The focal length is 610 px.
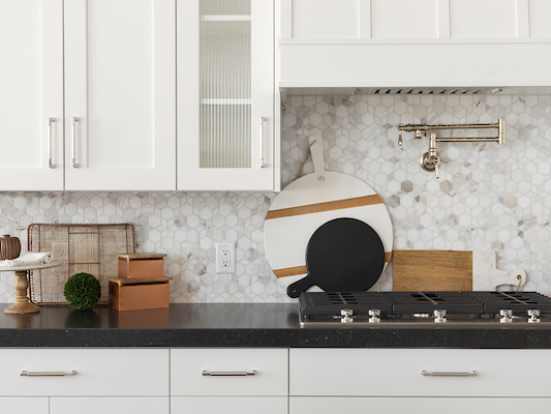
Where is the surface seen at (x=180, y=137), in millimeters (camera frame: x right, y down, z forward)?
(-354, -260, 2283)

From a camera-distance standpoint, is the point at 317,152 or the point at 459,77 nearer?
the point at 459,77

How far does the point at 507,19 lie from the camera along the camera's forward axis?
2213 mm

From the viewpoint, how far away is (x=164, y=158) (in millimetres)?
2275

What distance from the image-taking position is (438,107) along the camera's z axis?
262 cm

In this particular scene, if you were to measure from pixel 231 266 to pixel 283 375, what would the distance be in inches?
27.9

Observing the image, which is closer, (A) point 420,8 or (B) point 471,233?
(A) point 420,8

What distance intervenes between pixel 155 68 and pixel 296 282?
104 centimetres

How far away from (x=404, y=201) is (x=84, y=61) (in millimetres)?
1407

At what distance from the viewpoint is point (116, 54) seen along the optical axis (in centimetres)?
227

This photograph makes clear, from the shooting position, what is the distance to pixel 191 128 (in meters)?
2.28

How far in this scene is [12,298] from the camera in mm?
2634

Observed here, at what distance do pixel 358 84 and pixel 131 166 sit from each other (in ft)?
2.90

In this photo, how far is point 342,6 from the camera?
2212 mm

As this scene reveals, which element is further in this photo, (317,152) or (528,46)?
(317,152)

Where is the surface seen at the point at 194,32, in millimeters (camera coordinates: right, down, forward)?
(-299, -647, 2277)

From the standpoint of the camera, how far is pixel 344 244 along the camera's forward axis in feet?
8.47

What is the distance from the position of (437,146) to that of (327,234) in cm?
61

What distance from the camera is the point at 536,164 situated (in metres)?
2.61

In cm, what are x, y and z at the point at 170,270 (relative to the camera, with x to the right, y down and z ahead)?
(-45, 27, 264)

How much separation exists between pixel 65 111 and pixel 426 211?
1513mm
